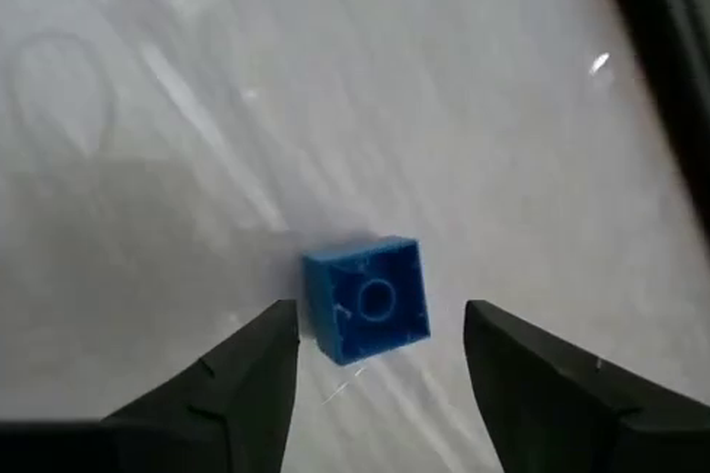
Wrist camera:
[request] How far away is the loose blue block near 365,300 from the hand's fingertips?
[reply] Approximately 3.7 centimetres.
